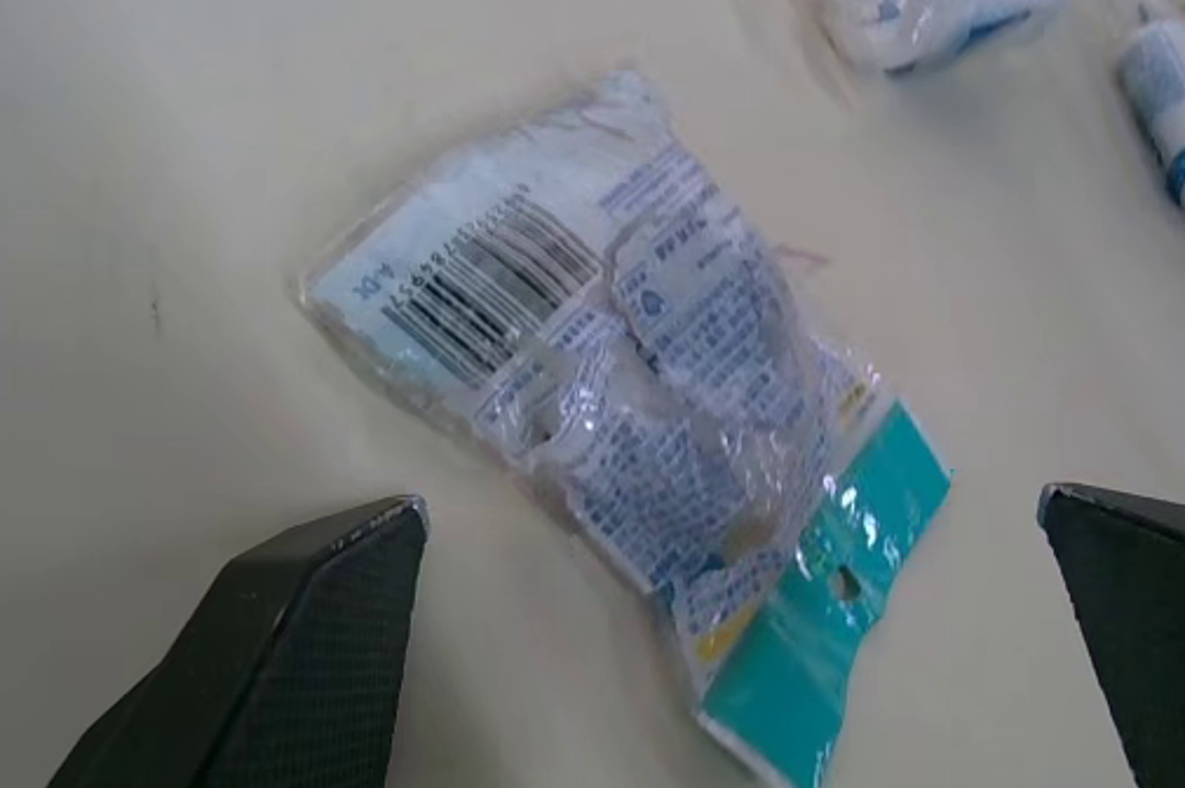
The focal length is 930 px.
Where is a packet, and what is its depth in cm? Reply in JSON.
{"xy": [564, 291], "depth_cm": 12.0}
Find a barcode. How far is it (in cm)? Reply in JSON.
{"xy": [486, 291], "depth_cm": 11.3}
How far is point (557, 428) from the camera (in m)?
0.113
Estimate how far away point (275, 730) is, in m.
0.065
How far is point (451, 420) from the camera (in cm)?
10.7
